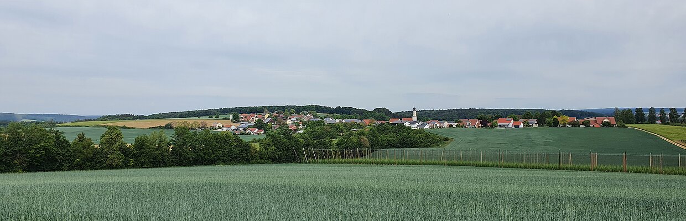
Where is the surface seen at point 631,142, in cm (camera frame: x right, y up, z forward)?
(3836, -423, 5888)

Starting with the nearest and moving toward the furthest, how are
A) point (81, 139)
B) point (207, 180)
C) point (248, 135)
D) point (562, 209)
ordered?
point (562, 209) < point (207, 180) < point (81, 139) < point (248, 135)

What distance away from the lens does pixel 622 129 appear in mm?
73375

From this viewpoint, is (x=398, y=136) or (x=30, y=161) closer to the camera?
(x=30, y=161)

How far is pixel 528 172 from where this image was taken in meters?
31.6

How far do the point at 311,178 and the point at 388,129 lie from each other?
48911mm

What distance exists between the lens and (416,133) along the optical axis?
67062 millimetres

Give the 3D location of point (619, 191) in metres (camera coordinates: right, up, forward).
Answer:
(10.03, -2.96, 16.05)

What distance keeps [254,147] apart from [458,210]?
39064mm

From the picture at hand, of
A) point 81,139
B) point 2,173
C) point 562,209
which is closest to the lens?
point 562,209

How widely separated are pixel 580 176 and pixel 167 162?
3476cm

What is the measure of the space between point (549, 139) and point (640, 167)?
33578 millimetres

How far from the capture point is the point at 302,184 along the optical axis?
17.9 meters

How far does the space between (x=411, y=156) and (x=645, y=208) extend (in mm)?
34402

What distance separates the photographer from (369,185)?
17625 mm

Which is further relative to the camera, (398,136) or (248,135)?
(248,135)

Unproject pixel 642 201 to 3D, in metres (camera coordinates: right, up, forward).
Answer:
(9.03, -2.74, 13.34)

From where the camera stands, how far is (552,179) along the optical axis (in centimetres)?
2319

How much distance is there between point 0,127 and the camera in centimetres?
3753

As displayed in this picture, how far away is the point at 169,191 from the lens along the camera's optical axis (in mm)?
15578

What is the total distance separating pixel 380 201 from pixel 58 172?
101 feet

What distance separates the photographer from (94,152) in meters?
37.8

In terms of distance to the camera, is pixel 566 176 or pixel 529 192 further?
pixel 566 176
